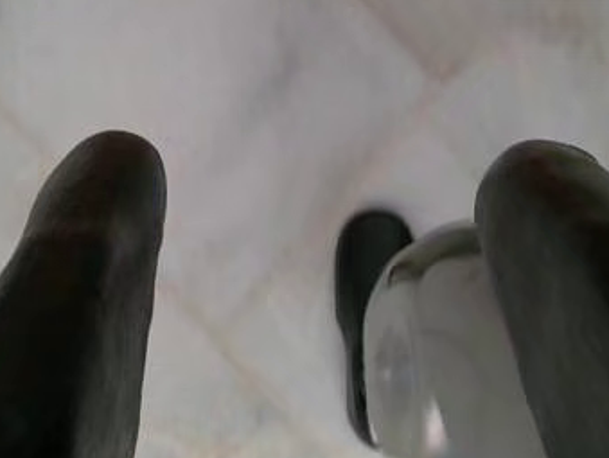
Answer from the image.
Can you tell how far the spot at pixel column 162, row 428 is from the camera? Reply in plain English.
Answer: The depth of the spot at pixel column 162, row 428 is 63.8 cm.
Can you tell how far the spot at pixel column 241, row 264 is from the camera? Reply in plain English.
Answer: The depth of the spot at pixel column 241, row 264 is 62.6 cm.
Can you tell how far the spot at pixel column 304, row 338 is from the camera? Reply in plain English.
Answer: The depth of the spot at pixel column 304, row 338 is 63.0 cm.
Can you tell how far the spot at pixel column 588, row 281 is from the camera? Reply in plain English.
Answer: The depth of the spot at pixel column 588, row 281 is 7.5 cm.
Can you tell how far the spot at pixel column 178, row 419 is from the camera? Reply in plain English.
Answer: The depth of the spot at pixel column 178, row 419 is 63.7 cm.
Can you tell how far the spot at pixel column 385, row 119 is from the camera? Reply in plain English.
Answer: The depth of the spot at pixel column 385, row 119 is 61.7 cm.
